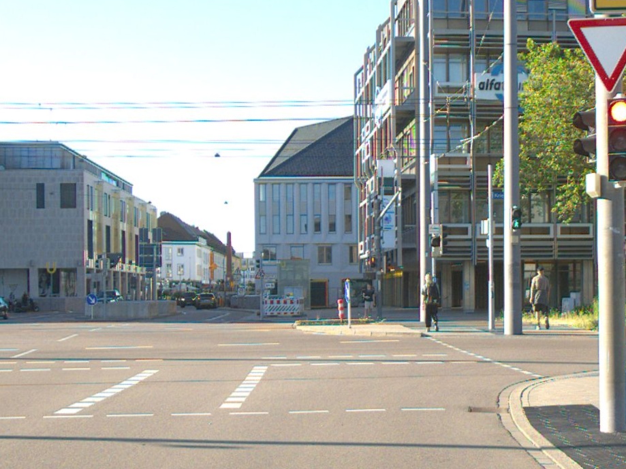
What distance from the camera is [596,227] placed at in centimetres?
6592

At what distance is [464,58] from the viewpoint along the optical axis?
67417 millimetres

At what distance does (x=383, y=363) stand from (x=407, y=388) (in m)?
4.71

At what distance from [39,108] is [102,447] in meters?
25.1

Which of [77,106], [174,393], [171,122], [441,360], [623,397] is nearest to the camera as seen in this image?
[623,397]

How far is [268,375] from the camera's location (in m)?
18.3

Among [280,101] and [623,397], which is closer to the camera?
[623,397]

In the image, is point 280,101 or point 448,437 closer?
point 448,437

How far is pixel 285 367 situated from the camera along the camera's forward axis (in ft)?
64.7

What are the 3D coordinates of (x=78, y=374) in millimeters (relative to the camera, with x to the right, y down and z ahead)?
(-3951, 2266, 18799)

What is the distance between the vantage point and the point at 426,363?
66.7ft

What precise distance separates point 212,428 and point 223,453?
167 cm

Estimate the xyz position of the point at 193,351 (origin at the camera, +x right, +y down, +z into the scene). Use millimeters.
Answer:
(-2609, 2451, 24171)

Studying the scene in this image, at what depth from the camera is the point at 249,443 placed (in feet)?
34.4

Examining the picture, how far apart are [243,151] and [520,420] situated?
25.9 meters

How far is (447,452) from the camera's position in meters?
9.82

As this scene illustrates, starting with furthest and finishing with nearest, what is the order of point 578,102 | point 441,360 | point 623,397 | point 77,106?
point 578,102
point 77,106
point 441,360
point 623,397

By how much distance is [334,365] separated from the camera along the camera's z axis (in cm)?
2022

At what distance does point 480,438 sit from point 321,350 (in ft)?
44.0

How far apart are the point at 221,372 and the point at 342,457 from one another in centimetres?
967

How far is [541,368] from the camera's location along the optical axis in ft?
64.0

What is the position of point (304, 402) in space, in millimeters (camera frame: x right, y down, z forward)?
(-112, 2045, 13990)

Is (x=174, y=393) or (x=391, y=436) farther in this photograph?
(x=174, y=393)
